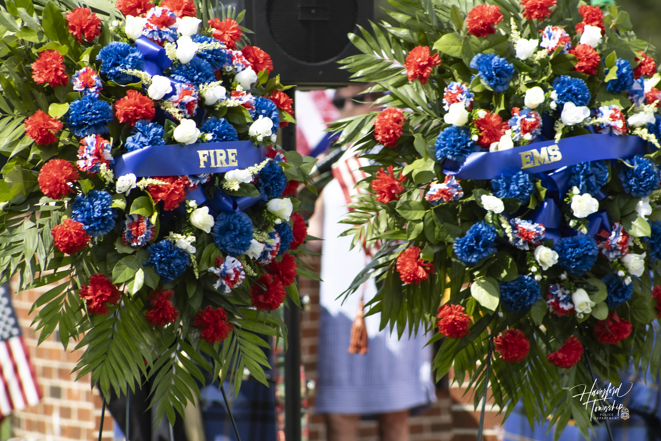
1. Distance from camera: which is greater, the surface at (323, 5) or the blue carnation at (120, 61)?
the surface at (323, 5)
2. If I drew a straight line from the blue carnation at (120, 61) to the surface at (473, 30), how long would it be in centimeters? A rough figure will do.
about 67 centimeters
3. The red carnation at (99, 294) — depth in centimeters? A rough figure will do.
about 171 centimeters
4. Guess how far the surface at (473, 30) is from the lens. (in centimeters) A rough figure will do.
about 192 centimeters
5. Give the depth of the surface at (649, 251) relative to the camera. (in centimeters) A rough figure will do.
about 197 centimeters
6. Using depth, how far is the red carnation at (99, 294) from the surface at (649, 251) in centimeters? A rough figure will do.
about 106 centimeters
7. Guess how far the surface at (497, 287) is from the lens. (in centimeters) A rough figure will do.
about 187 centimeters
